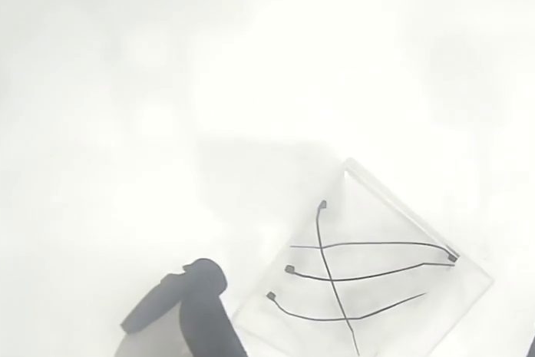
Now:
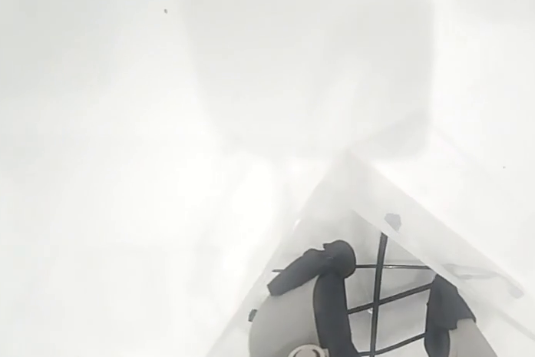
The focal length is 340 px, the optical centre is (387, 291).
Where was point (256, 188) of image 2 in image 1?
[279, 239]
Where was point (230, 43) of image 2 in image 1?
[278, 160]
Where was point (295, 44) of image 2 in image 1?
[316, 163]
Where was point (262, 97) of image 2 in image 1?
[292, 188]
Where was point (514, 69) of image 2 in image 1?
[432, 184]
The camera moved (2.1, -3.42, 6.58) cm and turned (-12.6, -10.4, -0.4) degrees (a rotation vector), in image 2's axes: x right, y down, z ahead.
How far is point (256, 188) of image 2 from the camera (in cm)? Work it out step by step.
Match in image 1: (279, 239)
Lens distortion: small
With the camera's turn undone = (279, 239) rotated by (12.6, 10.4, 0.4) degrees = (340, 162)
Parallax in x = 340 − 256 = 84 px
Pixels from centre = 340 − 387 = -47 px
Depth = (focal length × move right − pixels from centre × move ahead) / parallax = (340 × 2.1 − (-47) × 6.58) / 84 = (714 − (-309.26)) / 84 = 1023.26 / 84 = 12.2 cm
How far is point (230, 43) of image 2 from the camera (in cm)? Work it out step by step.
Match in image 1: (278, 160)
Lens distortion: small
With the camera's turn undone = (278, 160) rotated by (12.6, 10.4, 0.4) degrees = (336, 72)
Parallax in x = 336 − 230 = 106 px
Pixels from centre = 336 − 387 = -51 px
Depth = (focal length × move right − pixels from centre × move ahead) / parallax = (340 × 2.1 − (-51) × 6.58) / 106 = (714 − (-335.58)) / 106 = 1049.58 / 106 = 9.9 cm
